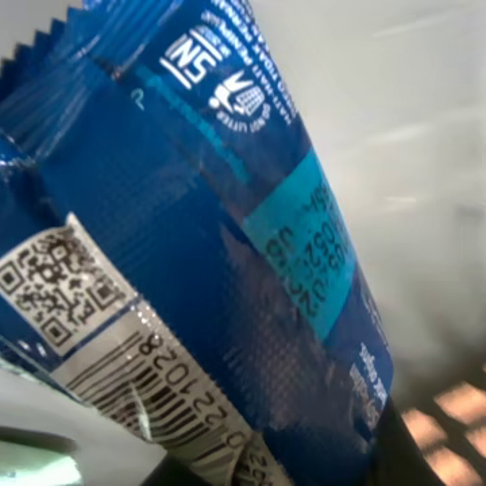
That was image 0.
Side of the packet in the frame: left.
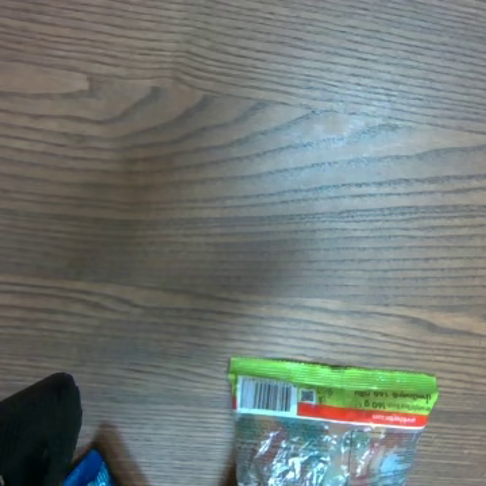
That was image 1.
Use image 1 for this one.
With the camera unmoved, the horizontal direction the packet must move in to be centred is left.
